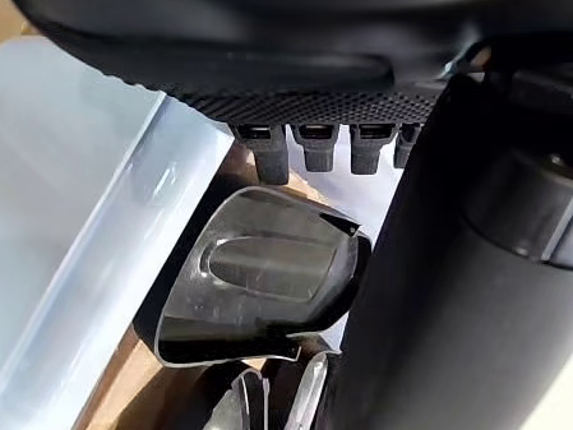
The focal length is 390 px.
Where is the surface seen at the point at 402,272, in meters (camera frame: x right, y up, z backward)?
(0.020, -0.010, -0.064)

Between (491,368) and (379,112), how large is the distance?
55 mm

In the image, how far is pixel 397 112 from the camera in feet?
0.269

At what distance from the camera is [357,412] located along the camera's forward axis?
81mm

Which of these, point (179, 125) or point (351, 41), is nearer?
point (351, 41)

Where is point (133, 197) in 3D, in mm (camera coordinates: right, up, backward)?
(-73, 9, -200)

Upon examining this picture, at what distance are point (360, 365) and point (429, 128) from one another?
4.9 cm

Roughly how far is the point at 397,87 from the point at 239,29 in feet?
0.081

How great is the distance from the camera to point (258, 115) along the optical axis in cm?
9.2

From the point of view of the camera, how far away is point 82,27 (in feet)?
0.191

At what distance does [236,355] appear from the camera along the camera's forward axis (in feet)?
1.117

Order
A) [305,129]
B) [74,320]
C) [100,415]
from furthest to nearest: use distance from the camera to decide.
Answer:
[100,415] > [74,320] > [305,129]

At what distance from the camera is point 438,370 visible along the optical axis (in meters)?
0.066

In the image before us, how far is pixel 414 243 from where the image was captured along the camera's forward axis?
0.201 feet

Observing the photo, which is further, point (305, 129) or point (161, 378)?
point (161, 378)

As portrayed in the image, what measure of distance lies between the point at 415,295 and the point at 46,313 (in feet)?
0.649

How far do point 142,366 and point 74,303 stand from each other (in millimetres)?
145

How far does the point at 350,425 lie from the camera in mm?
84

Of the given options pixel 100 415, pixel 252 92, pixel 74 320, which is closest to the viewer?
pixel 252 92

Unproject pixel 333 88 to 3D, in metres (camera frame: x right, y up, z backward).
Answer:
(0.008, 0.021, -0.062)

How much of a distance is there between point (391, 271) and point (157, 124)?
17.7 centimetres

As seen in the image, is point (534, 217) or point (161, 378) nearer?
point (534, 217)

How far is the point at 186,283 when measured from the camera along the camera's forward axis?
30.0 centimetres
